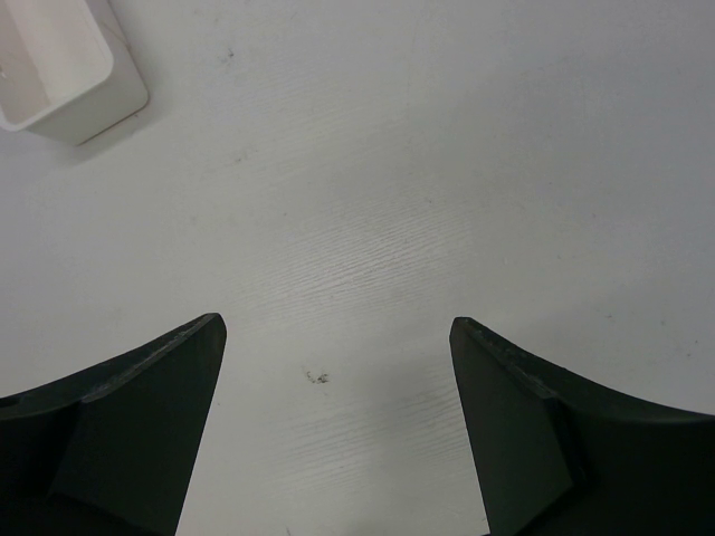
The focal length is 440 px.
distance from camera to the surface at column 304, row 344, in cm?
Approximately 33 cm.
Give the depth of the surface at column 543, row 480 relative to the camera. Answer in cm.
Approximately 8 cm.
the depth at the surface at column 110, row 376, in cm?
Approximately 9 cm.
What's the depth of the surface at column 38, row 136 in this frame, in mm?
Approximately 376 mm.
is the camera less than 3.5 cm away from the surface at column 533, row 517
No.
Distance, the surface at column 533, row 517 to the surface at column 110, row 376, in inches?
Approximately 4 in.
